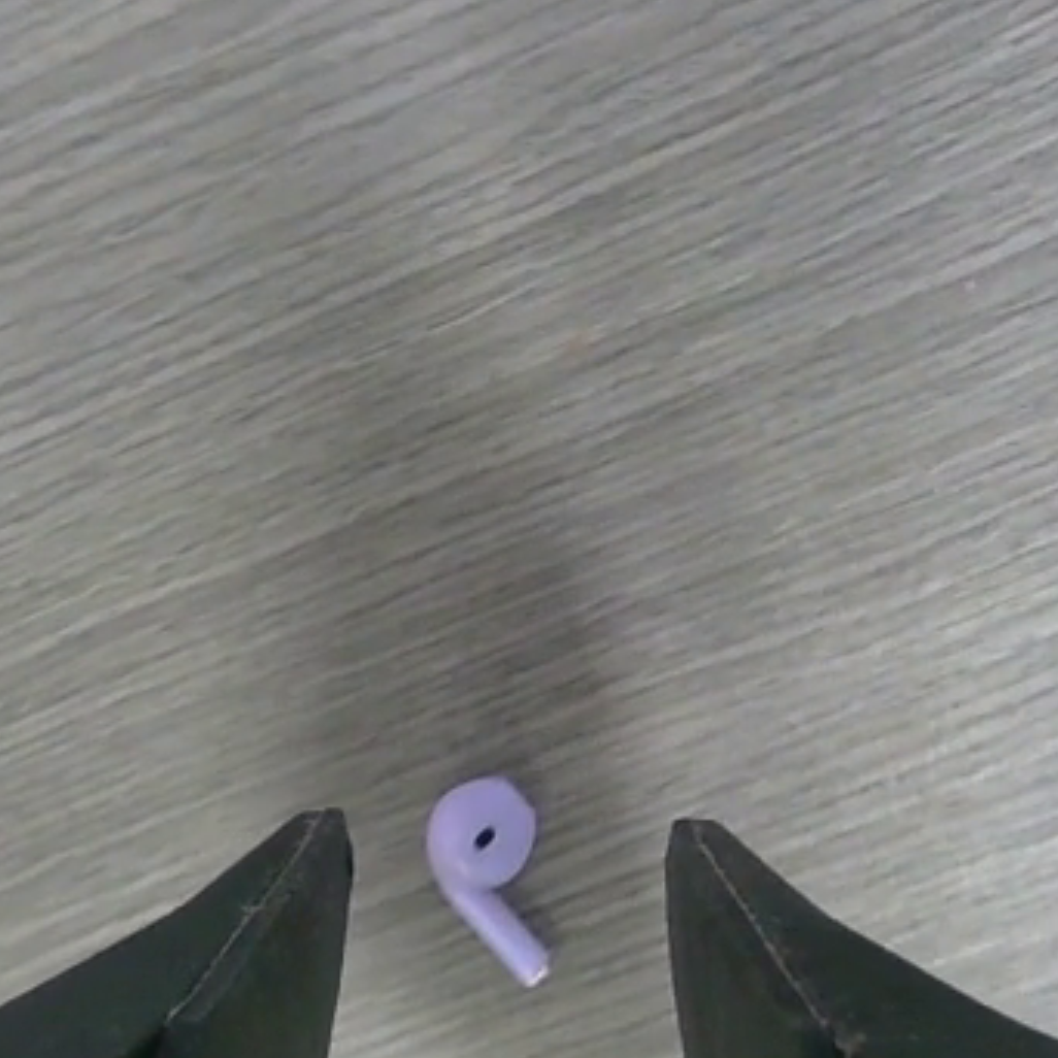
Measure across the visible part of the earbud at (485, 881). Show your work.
Physical size: about 2.6 cm
Edge pixels: (476, 782), (493, 951)
Apparent size = sqrt((493 - 476)^2 + (951 - 782)^2) = 170 px
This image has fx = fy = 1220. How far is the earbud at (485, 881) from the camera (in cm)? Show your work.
Depth = focal length * physical size / apparent size = 1220 * 2.6 / 170 = 18.7 cm
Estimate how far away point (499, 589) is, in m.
0.181
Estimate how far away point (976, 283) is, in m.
0.172
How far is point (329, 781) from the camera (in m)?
0.187
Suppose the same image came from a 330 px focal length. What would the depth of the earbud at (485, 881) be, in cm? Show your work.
Depth = focal length * physical size / apparent size = 330 * 2.6 / 170 = 5.0 cm
